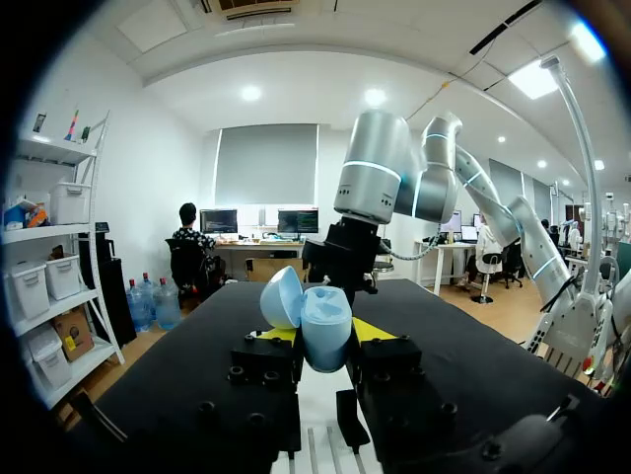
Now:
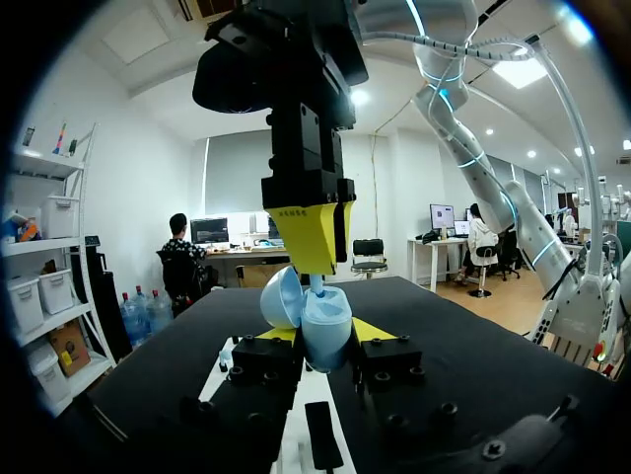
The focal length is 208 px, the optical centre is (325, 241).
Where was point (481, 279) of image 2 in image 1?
[484, 286]
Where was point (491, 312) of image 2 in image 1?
[491, 318]
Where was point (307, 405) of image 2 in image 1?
[334, 391]
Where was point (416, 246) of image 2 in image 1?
[422, 248]
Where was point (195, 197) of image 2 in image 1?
[206, 188]
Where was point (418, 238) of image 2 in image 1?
[425, 240]
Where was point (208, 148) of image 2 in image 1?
[220, 139]
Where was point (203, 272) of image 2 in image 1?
[211, 262]
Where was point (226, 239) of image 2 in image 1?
[235, 230]
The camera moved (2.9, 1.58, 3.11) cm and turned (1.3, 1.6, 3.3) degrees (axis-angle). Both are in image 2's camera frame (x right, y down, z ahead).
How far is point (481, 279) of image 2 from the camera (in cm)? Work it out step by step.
Match in image 1: (484, 286)
Lens distortion: too large to triangulate
Depth by eye ~ 209.7 cm
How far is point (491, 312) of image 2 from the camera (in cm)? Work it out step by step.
Match in image 1: (491, 318)
Lens distortion: too large to triangulate
Depth by eye ~ 147.9 cm
